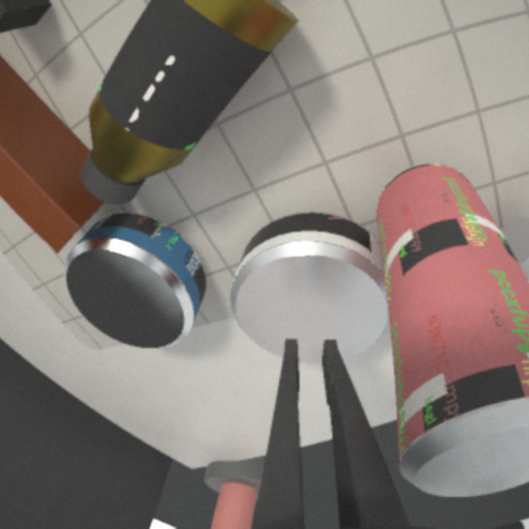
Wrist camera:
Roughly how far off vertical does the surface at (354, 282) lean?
90°

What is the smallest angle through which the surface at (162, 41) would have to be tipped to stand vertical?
78°

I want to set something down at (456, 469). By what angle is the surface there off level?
0°

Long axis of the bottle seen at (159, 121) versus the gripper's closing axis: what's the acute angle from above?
51°

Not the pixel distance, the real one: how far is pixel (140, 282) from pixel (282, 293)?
7.6 cm

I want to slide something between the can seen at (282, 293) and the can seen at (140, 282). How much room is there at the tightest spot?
2.2 cm

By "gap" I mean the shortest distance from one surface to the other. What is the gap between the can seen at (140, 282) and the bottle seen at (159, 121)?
2.3 cm

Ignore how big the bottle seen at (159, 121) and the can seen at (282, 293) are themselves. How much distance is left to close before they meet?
5.4 cm

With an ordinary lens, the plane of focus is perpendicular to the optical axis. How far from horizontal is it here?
39°

